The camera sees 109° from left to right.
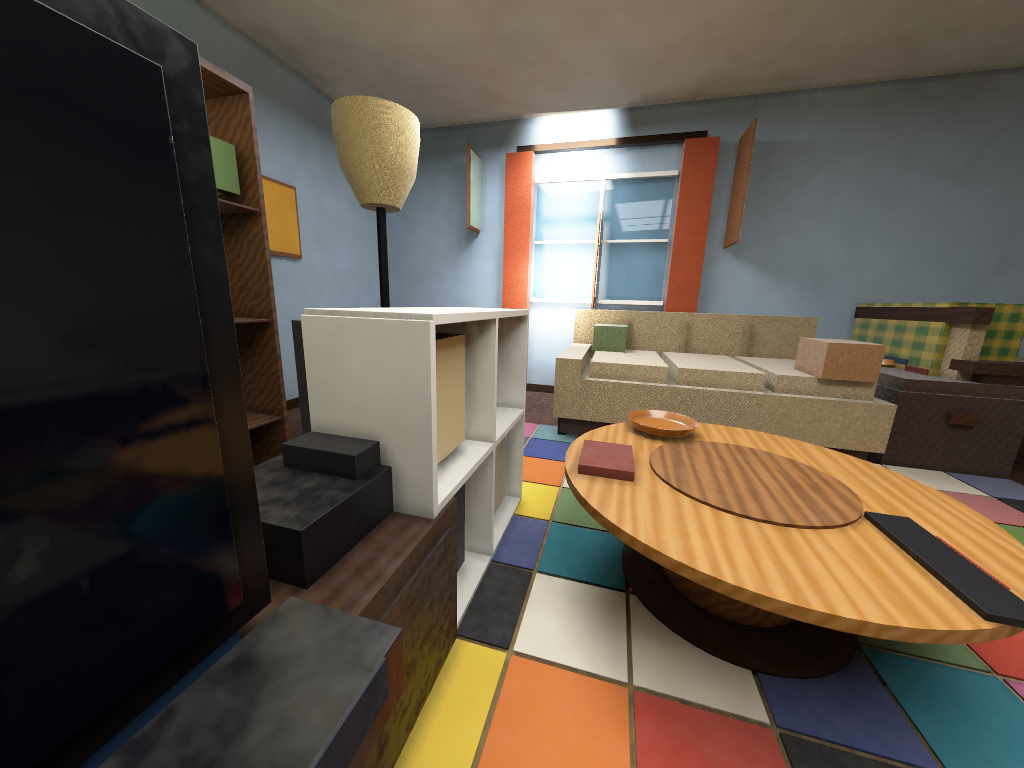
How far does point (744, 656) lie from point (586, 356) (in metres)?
2.228

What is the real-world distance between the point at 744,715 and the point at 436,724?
0.744 metres

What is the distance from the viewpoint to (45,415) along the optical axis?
1.046ft

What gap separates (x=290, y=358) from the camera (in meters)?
3.233

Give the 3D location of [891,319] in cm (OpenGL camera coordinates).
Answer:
(292.4, 49.7, -281.8)

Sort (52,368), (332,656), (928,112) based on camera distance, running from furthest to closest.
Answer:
1. (928,112)
2. (332,656)
3. (52,368)

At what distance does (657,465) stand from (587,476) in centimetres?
27.3

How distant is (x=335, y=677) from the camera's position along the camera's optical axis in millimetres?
407

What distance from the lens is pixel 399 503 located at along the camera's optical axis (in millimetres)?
897

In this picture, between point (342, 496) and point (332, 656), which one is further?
point (342, 496)

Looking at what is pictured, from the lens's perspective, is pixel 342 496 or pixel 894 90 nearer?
pixel 342 496

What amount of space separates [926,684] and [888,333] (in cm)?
285.4

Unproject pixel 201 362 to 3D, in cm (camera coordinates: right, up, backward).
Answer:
(-37.0, 2.6, -43.6)

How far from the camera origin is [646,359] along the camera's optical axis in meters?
2.791

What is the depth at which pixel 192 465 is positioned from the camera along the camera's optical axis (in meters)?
0.436

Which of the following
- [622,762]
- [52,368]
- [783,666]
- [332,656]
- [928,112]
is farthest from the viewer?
[928,112]

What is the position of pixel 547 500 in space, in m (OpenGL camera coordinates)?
(0.178, -0.585, -1.838)

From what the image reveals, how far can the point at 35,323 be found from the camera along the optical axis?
30.9 cm

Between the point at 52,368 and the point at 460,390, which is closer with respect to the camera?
the point at 52,368

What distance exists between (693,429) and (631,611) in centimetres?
76.0

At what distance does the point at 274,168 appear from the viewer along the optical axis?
2.931 meters

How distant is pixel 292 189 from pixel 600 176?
2751mm

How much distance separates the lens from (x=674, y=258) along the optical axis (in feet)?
11.293
